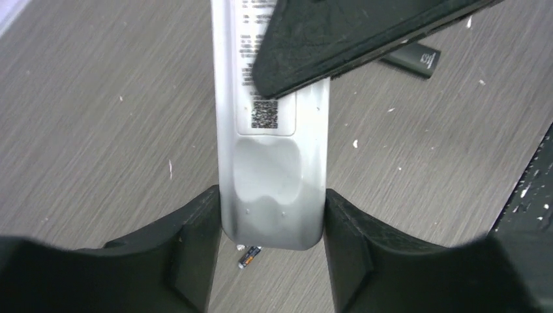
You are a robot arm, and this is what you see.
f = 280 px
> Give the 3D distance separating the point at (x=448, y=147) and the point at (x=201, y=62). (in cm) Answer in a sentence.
The point at (x=201, y=62) lies at a distance from the point at (x=448, y=147) of about 34.4 centimeters.
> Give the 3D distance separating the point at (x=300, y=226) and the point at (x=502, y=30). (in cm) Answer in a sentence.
The point at (x=502, y=30) lies at a distance from the point at (x=300, y=226) of about 43.1 centimeters.
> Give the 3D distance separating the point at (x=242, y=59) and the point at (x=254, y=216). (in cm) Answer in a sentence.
The point at (x=254, y=216) lies at a distance from the point at (x=242, y=59) of about 6.6 centimeters.
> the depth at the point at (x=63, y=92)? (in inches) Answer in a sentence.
Relative to the camera, the point at (x=63, y=92) sits at a depth of 15.3 inches.
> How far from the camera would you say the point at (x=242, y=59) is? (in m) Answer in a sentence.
In camera coordinates, the point at (x=242, y=59) has a depth of 0.112 meters.
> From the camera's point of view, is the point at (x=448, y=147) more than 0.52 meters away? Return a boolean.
False
